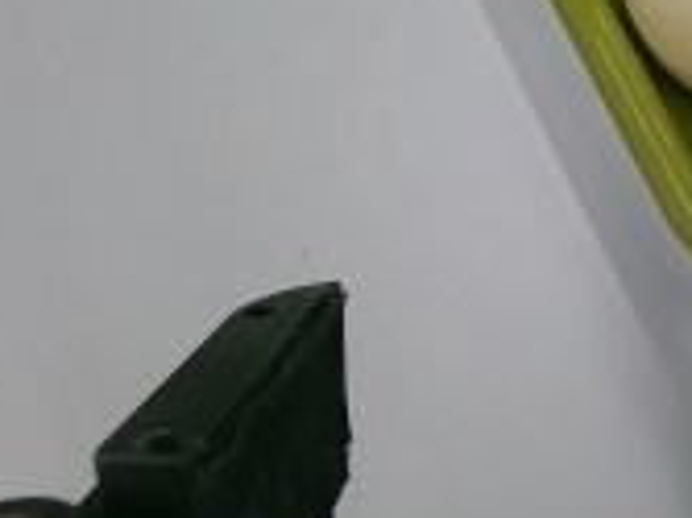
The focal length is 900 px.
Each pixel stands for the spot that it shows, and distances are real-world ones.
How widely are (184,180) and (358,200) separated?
0.045 meters

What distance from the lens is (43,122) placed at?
0.247 m

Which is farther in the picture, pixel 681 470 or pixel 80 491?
pixel 80 491

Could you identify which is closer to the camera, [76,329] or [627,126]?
[627,126]

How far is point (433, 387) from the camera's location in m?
0.185

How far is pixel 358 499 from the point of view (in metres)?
0.185

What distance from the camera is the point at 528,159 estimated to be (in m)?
0.191

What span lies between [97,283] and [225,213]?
35 millimetres

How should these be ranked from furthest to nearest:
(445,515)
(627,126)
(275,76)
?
(275,76) > (445,515) > (627,126)

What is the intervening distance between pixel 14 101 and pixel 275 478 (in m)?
0.200

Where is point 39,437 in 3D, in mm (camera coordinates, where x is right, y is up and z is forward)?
(-66, -40, 220)

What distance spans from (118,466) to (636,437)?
0.398ft

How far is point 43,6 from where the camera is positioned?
0.850 feet

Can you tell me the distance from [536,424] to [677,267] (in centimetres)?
4.2

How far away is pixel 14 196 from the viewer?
0.799 ft

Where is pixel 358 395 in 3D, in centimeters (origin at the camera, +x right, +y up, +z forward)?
(0.3, -2.8, 19.1)

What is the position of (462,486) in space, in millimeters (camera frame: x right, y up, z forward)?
(23, -45, 177)

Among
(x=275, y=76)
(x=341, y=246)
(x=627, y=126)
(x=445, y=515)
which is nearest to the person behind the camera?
(x=627, y=126)

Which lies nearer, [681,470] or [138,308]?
[681,470]

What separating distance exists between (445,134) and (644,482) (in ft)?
0.284

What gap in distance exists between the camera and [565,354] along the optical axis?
0.576 ft

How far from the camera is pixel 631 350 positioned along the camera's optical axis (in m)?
0.170

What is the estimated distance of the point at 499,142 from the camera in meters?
0.195
